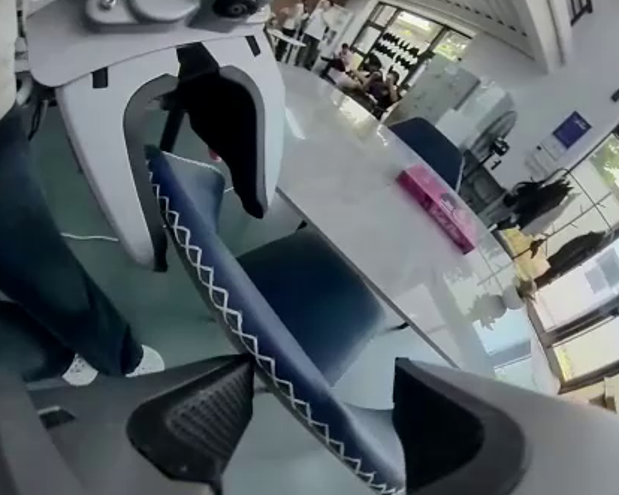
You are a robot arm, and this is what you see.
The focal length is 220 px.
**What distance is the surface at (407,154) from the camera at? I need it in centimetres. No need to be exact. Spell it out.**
seventy centimetres

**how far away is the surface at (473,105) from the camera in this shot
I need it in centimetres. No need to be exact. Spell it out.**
two hundred forty-two centimetres

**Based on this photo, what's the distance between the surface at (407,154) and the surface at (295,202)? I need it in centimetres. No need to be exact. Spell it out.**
fifty-nine centimetres

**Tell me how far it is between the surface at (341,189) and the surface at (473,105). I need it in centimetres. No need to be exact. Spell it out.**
three hundred fifty-seven centimetres

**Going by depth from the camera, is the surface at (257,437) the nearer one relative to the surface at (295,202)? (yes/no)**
no

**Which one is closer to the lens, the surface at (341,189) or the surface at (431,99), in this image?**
the surface at (341,189)

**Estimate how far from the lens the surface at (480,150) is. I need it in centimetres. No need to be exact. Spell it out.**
two hundred forty-seven centimetres

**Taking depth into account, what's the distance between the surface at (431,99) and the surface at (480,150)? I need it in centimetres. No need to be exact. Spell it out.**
one hundred sixteen centimetres

